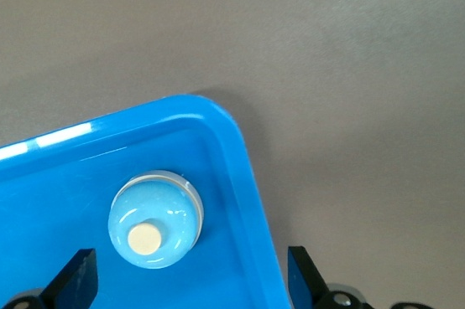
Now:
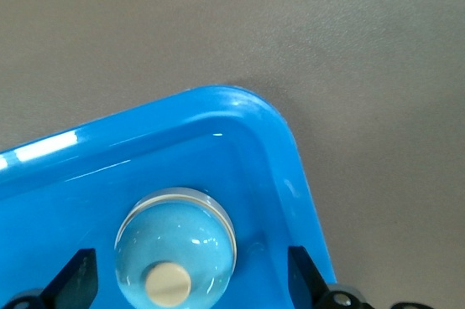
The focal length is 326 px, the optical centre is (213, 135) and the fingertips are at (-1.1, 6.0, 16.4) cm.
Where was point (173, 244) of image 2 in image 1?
[152, 212]
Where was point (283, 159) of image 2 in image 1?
[234, 153]
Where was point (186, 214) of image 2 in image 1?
[164, 191]
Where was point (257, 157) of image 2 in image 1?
[218, 150]
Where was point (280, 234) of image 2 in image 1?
[234, 211]
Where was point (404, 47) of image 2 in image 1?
[341, 65]
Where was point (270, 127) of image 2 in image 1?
[225, 129]
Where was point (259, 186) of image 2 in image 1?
[220, 172]
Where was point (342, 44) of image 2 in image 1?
[291, 62]
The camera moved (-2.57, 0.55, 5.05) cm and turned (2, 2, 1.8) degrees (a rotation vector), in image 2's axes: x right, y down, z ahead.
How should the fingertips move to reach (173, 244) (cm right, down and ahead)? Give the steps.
In image 1: (152, 212)
Lens distortion: small
With the camera's turn undone = (152, 212) rotated by (-2, -2, -1.8) degrees = (142, 227)
Parallax in x = 142 - 173 = -31 px
Pixels from centre = 142 - 213 = -71 px
Depth = (focal length × move right - pixels from centre × move ahead) / parallax = (326 × (-2.57) - (-71) × 5.05) / (-31) = (-837.82 - (-358.55)) / (-31) = -479.27 / (-31) = 15.5 cm
Right of the camera = (x - centre x) × depth / focal length = (173 - 213) × 15.5 / 326 = -1.9 cm
Down from the camera = (y - centre y) × depth / focal length = (244 - 135) × 15.5 / 326 = 5.2 cm
From the fingertips = (right, down, depth) - fingertips = (-1.9, 5.2, 15.5) - (-1.1, 6.0, 16.4) = (-0.8, -0.8, -0.9) cm
If I closed now, would that point be between the fingertips? yes
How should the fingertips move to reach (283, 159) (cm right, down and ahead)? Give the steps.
In image 1: (234, 153)
Lens distortion: small
With the camera's turn undone = (234, 153) rotated by (-2, -2, -1.8) degrees = (223, 164)
Parallax in x = 223 - 283 = -60 px
Pixels from centre = 223 - 213 = 10 px
Depth = (focal length × move right - pixels from centre × move ahead) / parallax = (326 × (-2.57) - 10 × 5.05) / (-60) = (-837.82 - 50.5) / (-60) = -888.32 / (-60) = 14.8 cm
Right of the camera = (x - centre x) × depth / focal length = (283 - 213) × 14.8 / 326 = 3.2 cm
Down from the camera = (y - centre y) × depth / focal length = (159 - 135) × 14.8 / 326 = 1.1 cm
From the fingertips = (right, down, depth) - fingertips = (3.2, 1.1, 14.8) - (-1.1, 6.0, 16.4) = (4.3, -4.9, -1.6) cm
If I closed now, would that point be between the fingertips? no
